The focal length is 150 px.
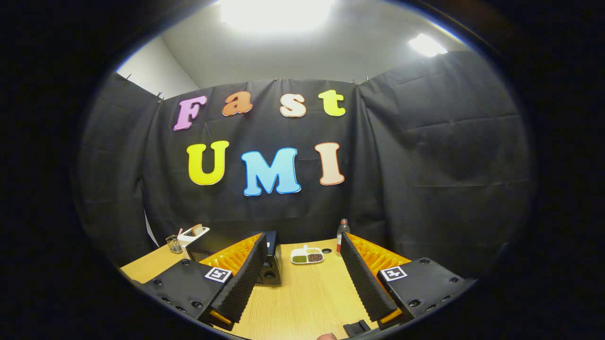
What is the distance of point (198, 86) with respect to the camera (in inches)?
48.26

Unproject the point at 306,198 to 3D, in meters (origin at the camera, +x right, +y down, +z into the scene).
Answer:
(-0.005, 0.183, 0.922)

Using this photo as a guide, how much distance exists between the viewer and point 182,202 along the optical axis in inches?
29.60

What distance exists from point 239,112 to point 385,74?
1.113 m

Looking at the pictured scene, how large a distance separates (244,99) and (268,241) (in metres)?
1.059

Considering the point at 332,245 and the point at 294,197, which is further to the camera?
the point at 294,197

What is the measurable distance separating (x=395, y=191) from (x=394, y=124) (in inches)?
17.89

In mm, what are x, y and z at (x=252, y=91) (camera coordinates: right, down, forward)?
(-418, -712, 949)

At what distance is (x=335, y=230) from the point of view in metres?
0.931

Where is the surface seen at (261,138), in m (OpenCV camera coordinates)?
(-0.288, -0.251, 0.920)

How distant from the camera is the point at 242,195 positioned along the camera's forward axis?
2.800 ft

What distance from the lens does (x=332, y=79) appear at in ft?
4.090

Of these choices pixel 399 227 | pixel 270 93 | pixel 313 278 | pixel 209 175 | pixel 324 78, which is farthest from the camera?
pixel 324 78

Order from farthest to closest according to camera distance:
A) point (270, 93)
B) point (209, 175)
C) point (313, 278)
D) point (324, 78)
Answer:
1. point (324, 78)
2. point (270, 93)
3. point (209, 175)
4. point (313, 278)

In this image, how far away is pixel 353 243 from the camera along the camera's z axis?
118mm

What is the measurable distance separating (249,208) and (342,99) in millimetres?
1133

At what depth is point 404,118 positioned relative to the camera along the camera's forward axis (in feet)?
2.244

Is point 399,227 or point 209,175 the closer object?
point 399,227

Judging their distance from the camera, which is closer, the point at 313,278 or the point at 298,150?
the point at 313,278

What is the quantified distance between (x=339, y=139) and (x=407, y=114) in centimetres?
50.6

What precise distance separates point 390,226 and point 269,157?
2.831 ft

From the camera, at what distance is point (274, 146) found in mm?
929

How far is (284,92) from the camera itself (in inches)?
39.12
